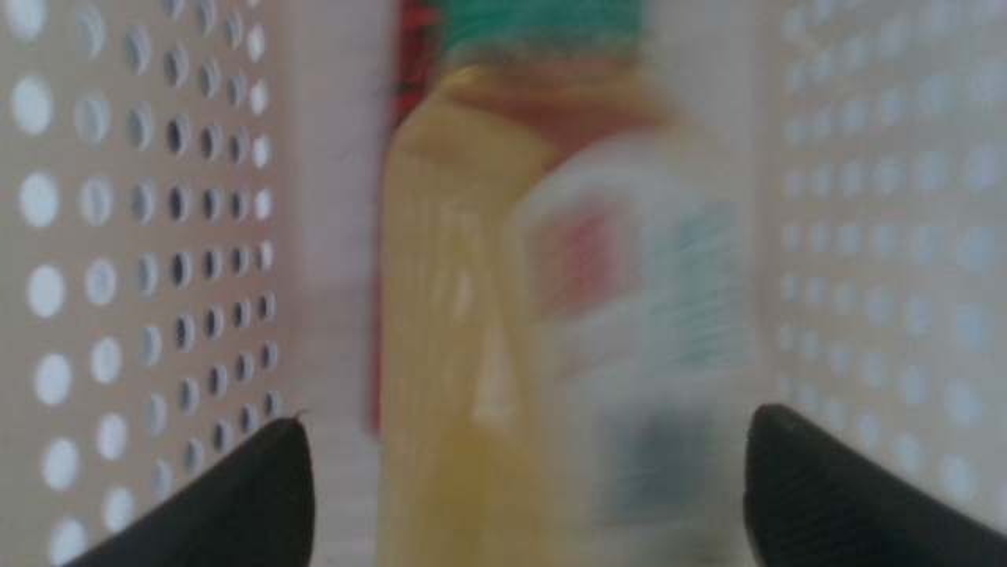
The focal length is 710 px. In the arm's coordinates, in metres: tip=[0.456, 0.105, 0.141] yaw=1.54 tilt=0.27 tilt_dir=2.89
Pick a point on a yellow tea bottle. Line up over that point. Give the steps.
Yellow tea bottle: pixel (520, 300)
Spot straight below the gripper: (518, 430)
Offset right in the picture ≈ 0.001 m
Offset up in the picture ≈ 0.026 m
Picture right, in the arm's axes = (cos(yaw), sin(yaw)) = (cos(1.54), sin(1.54)) = (0.031, 1.000)
Picture up, in the arm's axes = (-sin(yaw), cos(yaw)) = (-1.000, 0.031)
Move = offset right × picture right + offset up × picture up = 0.001 × (0.031, 1.000) + 0.026 × (-1.000, 0.031) = (-0.026, 0.002) m
Target = tip + move = (0.456, 0.105) + (-0.026, 0.002) = (0.430, 0.107) m
Length of the move = √((-0.026)² + 0.002²) = 0.026 m
Lined up before the move (within 0.02 m)? 0.026 ≥ 0.02, so no
